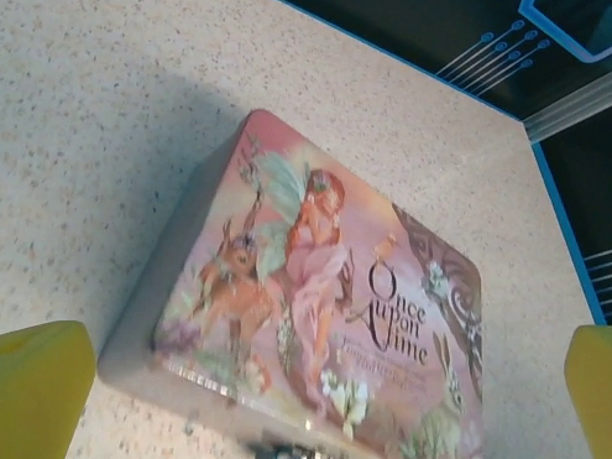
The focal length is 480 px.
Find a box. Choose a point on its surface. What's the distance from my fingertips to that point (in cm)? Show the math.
Where the fingertips would meet: at (327, 348), depth ≈ 9.3 cm
Box: at (298, 314), depth ≈ 27.6 cm
Ahead = object depth - fingertip depth = 27.6 - 9.3 = 18.3 cm
Right of the fingertips ≈ -1.4 cm
Down from the fingertips ≈ 4.8 cm
Total distance = √(ahead² + right² + down²) = √(18.3² + (-1.4)² + 4.8²) = 19.0 cm
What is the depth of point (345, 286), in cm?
30.8
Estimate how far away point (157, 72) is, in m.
0.39
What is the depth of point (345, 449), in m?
0.26
